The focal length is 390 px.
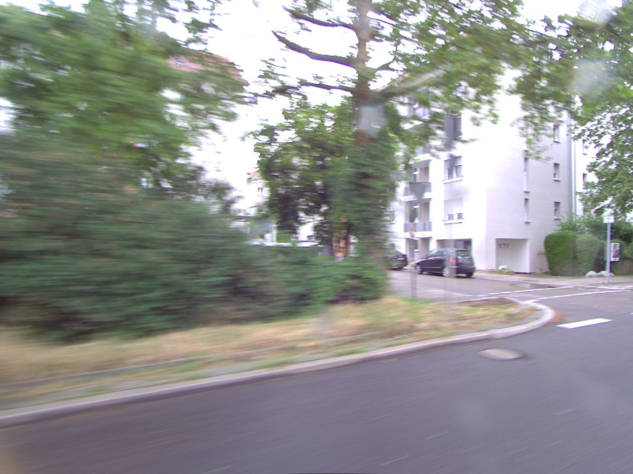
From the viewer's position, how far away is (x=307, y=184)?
13.8 meters

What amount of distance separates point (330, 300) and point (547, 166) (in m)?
26.5

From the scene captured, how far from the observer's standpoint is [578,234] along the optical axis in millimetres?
22770

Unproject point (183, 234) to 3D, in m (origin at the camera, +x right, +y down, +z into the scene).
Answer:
(-1.71, -0.03, 5.09)

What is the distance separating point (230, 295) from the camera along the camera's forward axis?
18.5 feet

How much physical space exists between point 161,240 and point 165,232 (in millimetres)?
108

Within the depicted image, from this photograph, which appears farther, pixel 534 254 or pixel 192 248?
pixel 534 254

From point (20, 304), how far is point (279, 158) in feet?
38.5

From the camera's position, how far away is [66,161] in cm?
459

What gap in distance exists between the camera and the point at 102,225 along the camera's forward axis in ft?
15.1

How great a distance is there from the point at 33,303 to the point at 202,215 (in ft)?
6.79

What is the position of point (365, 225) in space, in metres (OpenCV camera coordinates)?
(0.90, -0.20, 7.09)

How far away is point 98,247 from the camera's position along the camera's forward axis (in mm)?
4591

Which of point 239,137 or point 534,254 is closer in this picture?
point 239,137

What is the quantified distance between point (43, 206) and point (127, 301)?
132 cm

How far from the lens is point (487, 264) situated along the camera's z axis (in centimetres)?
2362

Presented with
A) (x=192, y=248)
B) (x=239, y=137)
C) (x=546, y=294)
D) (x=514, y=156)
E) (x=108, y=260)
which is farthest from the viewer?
(x=514, y=156)

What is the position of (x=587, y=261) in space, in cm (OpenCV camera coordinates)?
(1620, 142, 2263)

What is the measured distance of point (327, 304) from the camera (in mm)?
6443

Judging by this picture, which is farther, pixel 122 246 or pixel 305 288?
pixel 305 288

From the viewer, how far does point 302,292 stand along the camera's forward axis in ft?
22.7

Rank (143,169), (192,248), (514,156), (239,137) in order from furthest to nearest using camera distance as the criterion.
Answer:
1. (514,156)
2. (143,169)
3. (239,137)
4. (192,248)

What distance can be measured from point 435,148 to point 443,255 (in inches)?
124
